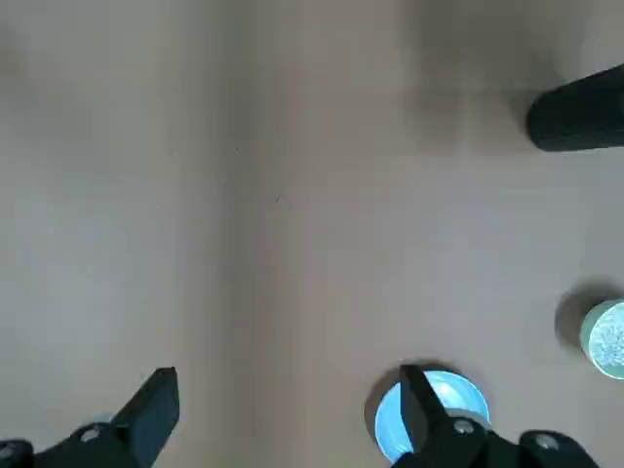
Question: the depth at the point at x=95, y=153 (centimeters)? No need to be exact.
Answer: 60 centimeters

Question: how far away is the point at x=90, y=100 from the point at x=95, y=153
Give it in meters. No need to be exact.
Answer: 0.08 meters

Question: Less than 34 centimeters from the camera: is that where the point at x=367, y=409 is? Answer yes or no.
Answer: No

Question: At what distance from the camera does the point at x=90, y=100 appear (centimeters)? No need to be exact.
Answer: 59 centimeters

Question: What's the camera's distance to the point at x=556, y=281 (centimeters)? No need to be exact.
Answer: 64 centimeters

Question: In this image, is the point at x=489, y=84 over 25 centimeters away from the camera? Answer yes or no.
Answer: Yes

